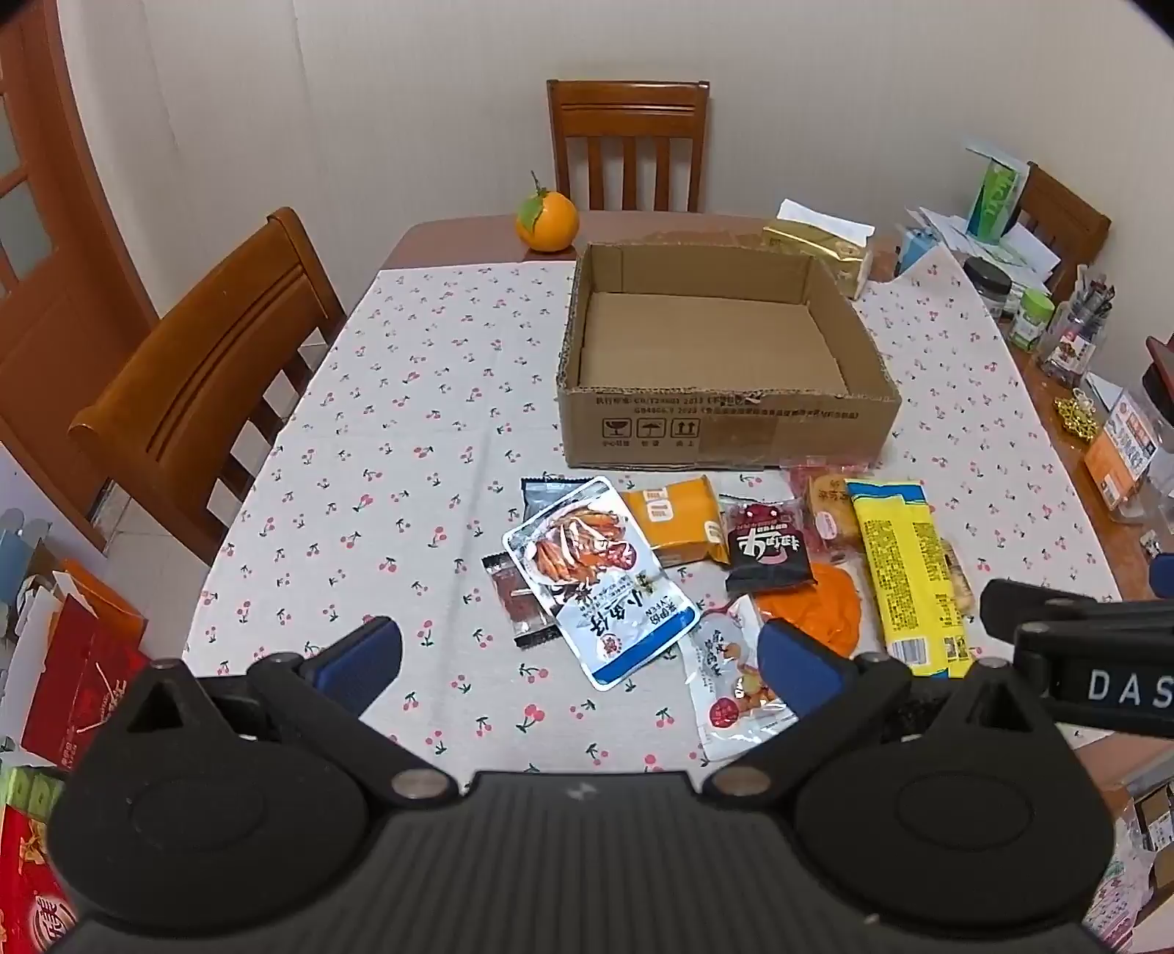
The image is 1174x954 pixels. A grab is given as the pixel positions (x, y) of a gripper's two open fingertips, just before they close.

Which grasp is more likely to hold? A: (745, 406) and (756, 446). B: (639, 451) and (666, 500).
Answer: A

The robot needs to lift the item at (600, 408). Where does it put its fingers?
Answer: [[556, 331], [593, 332]]

